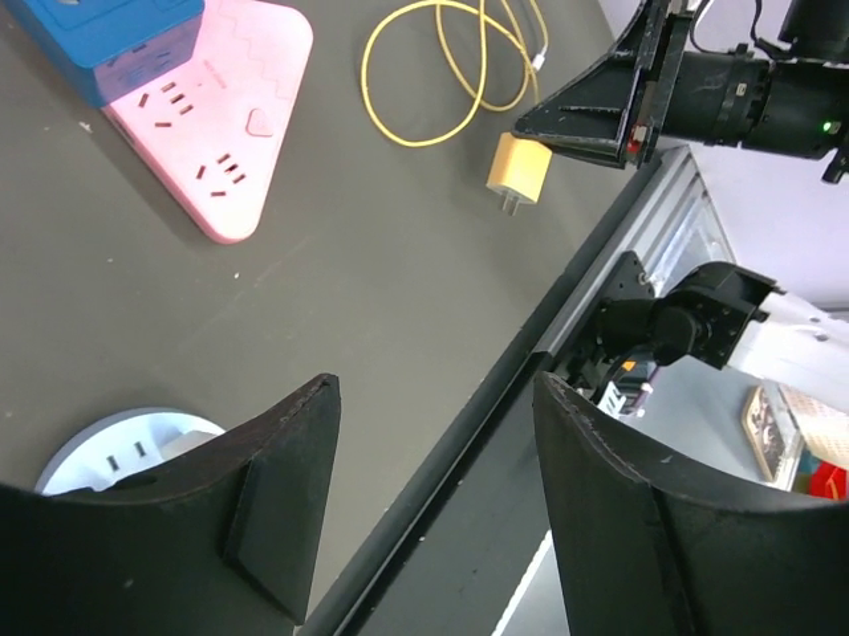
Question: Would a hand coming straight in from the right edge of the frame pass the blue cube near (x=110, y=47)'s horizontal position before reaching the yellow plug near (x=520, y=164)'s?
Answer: no

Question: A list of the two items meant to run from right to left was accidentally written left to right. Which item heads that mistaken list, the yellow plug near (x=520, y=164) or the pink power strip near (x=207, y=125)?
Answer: the pink power strip

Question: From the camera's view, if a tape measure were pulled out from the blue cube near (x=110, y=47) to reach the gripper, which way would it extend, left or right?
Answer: right

